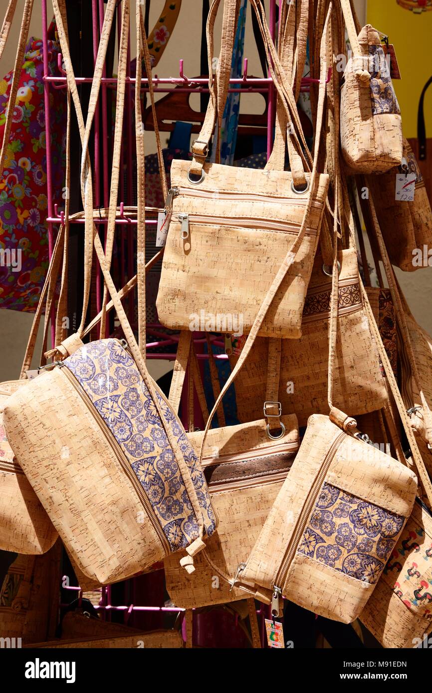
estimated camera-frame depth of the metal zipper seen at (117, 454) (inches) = 40
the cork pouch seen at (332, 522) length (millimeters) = 211
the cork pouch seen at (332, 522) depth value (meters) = 1.04
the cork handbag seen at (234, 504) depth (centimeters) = 109
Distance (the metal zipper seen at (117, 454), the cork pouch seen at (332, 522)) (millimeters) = 228
